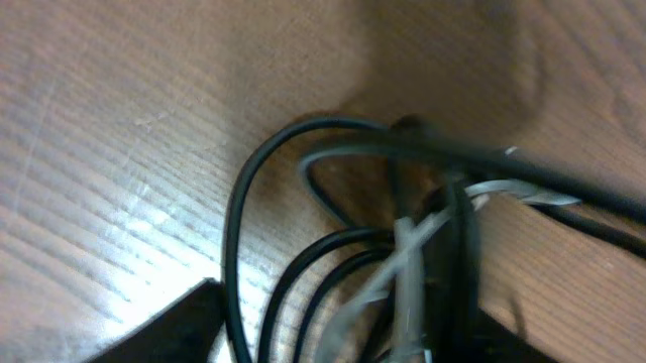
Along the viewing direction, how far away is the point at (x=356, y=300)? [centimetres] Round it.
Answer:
About 14cm
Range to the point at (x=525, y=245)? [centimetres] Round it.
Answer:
About 15cm
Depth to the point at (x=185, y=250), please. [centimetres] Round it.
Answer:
About 13cm
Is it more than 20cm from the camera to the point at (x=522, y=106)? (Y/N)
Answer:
N
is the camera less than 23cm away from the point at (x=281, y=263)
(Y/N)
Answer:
Y
